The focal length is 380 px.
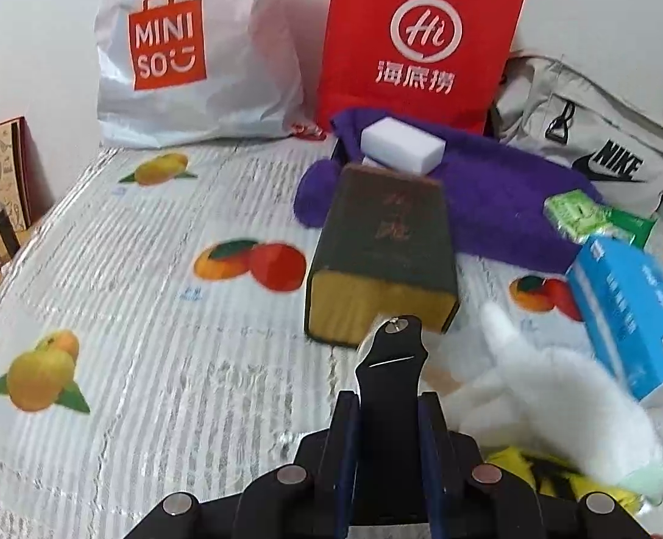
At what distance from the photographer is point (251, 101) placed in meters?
0.374

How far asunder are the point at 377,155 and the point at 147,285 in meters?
0.272

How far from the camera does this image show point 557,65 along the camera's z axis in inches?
14.81

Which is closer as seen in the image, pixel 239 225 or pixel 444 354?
pixel 444 354

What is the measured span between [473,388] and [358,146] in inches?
11.92

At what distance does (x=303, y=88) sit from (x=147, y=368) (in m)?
0.399

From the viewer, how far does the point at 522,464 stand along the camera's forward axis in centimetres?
14.9

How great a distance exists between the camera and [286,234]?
30.0 centimetres

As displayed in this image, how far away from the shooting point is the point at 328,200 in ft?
0.968

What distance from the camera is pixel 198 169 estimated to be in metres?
0.363

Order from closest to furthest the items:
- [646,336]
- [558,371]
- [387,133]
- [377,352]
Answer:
[377,352] → [558,371] → [646,336] → [387,133]

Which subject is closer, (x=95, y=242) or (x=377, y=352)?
(x=377, y=352)

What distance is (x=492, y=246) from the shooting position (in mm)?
299

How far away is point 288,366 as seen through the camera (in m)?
0.212

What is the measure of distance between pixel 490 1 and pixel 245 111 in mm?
317

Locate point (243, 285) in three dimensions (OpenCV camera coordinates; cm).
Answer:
(-6.1, 1.0, 25.6)

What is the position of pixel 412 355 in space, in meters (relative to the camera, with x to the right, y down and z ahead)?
(0.029, 0.031, 0.130)

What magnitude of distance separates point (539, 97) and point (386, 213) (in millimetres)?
368

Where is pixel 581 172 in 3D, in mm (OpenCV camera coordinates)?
(341, -146, 428)

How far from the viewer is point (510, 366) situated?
171mm

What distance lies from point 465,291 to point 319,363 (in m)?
0.131

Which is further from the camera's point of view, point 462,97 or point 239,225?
point 462,97

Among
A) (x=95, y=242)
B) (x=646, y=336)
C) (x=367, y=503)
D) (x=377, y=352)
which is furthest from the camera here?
(x=95, y=242)
